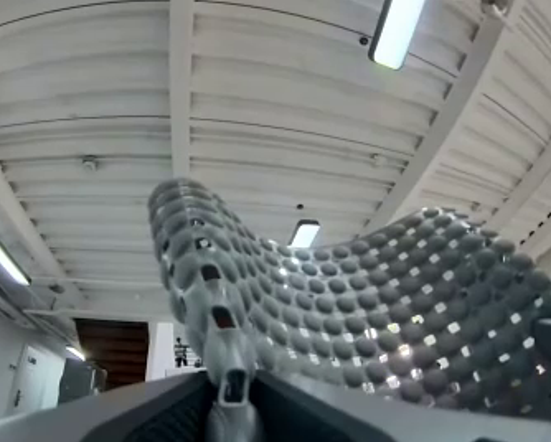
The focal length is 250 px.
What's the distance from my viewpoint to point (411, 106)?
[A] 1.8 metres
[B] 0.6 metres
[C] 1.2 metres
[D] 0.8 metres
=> A
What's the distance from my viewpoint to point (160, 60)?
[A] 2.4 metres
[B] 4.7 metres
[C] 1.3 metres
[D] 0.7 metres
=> C
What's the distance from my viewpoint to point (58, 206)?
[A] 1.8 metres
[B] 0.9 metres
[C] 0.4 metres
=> A
